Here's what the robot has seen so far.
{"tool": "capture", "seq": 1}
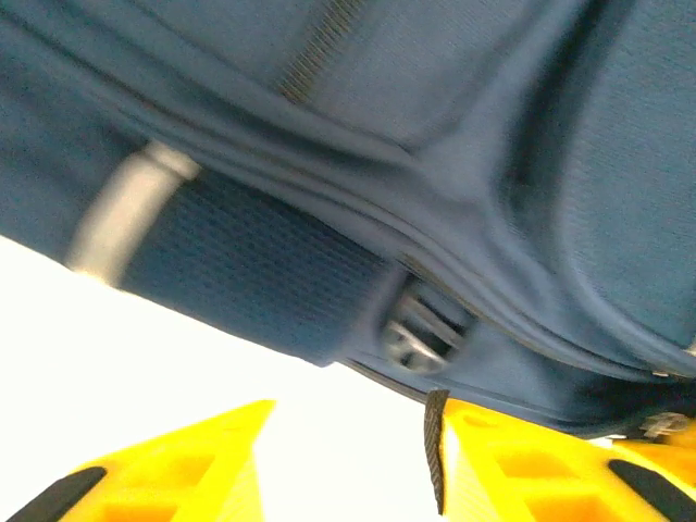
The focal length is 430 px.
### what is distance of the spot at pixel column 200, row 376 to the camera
15.2 centimetres

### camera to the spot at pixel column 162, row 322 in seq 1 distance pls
14.6 centimetres

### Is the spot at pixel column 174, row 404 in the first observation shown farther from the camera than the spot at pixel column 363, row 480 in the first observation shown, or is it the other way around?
The spot at pixel column 363, row 480 in the first observation shown

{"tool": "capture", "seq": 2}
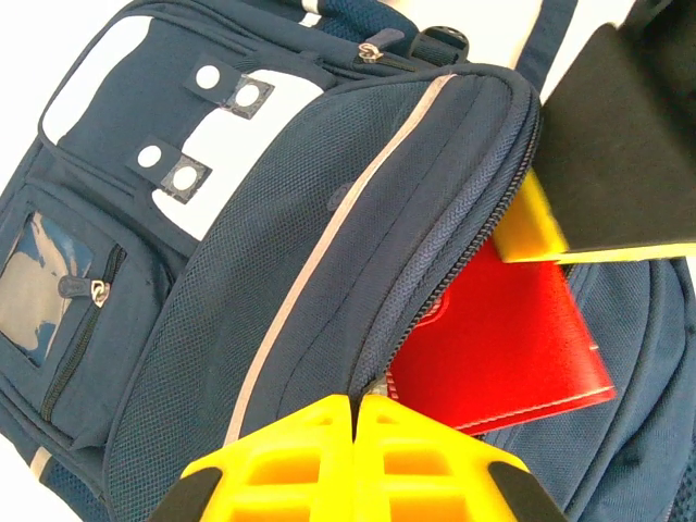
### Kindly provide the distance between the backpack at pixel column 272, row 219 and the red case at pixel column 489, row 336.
9.7 centimetres

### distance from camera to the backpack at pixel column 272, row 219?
17.8 centimetres

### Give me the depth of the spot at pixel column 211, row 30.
26.5 centimetres

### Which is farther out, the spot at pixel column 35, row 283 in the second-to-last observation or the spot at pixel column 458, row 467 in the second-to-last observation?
The spot at pixel column 35, row 283 in the second-to-last observation

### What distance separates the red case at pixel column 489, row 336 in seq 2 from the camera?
14.9 centimetres

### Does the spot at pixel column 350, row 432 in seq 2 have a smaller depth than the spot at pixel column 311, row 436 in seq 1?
Yep

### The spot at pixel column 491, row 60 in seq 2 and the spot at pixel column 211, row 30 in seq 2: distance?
19.7 centimetres

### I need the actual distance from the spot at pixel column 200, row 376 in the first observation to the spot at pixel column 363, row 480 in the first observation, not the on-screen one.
8.1 centimetres

